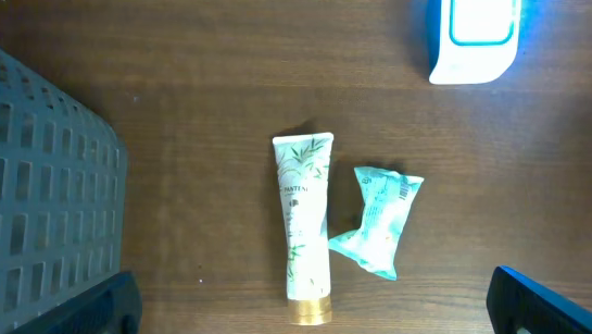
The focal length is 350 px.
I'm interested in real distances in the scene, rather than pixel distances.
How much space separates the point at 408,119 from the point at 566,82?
218 mm

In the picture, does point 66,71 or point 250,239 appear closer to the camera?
point 250,239

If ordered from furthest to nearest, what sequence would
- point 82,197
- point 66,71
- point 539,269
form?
point 66,71, point 539,269, point 82,197

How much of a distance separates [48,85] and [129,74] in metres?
0.169

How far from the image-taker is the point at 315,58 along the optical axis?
455mm

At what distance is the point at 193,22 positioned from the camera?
1.535 ft

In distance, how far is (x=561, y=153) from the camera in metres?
0.427

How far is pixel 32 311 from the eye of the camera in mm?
277

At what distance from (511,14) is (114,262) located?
0.533 metres

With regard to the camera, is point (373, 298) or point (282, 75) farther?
point (282, 75)

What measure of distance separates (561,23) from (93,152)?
23.25 inches

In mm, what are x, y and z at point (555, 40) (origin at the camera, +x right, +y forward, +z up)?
(347, 444, 168)

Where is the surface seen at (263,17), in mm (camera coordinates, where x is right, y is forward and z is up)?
(-42, 465, 196)

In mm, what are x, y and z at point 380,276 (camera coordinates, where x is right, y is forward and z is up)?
(103, 420, -132)

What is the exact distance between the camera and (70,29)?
473mm

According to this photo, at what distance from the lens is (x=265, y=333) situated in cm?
41.9

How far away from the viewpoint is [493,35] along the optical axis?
381 mm

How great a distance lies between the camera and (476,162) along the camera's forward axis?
0.431 metres

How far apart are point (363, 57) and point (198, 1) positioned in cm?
23.0

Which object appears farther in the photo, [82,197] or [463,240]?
[463,240]

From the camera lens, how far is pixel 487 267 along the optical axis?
416 millimetres

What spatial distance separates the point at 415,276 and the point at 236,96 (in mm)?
315

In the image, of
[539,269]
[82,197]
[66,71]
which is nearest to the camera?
[82,197]
